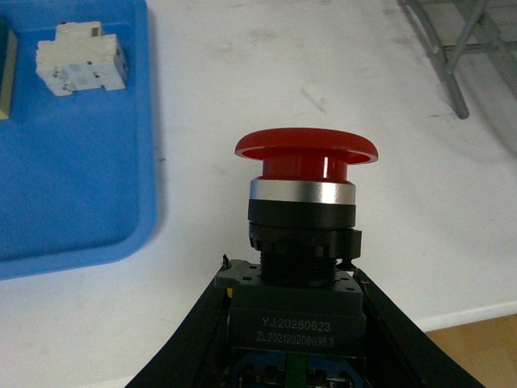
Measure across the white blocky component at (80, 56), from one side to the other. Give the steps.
Real span ≈ 6.5 cm
Edges: (76, 23), (84, 89)
Apparent span = √((84 - 76)² + (89 - 23)²) = 66 px
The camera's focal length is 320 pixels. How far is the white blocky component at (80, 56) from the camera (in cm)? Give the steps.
Distance = focal length · real span / apparent span = 320 · 6.5 / 66 = 31.5 cm
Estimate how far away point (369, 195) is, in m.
0.311
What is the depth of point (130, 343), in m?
0.246
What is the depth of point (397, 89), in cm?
37.1
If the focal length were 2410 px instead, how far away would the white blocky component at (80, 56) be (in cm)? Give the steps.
Distance = focal length · real span / apparent span = 2410 · 6.5 / 66 = 237.3 cm
